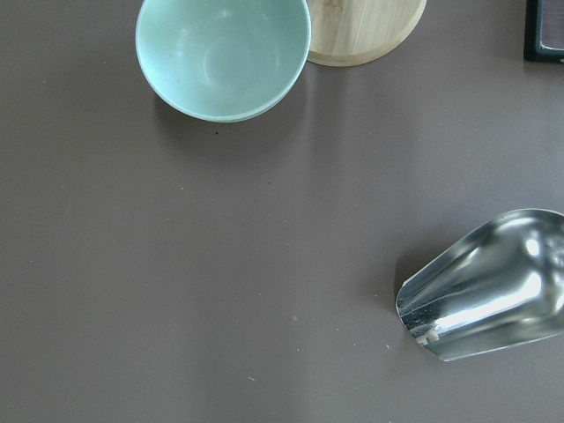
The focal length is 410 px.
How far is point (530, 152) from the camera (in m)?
0.346
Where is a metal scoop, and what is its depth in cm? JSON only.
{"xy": [490, 294], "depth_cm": 32.5}
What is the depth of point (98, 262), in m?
0.365
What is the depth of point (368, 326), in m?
0.347
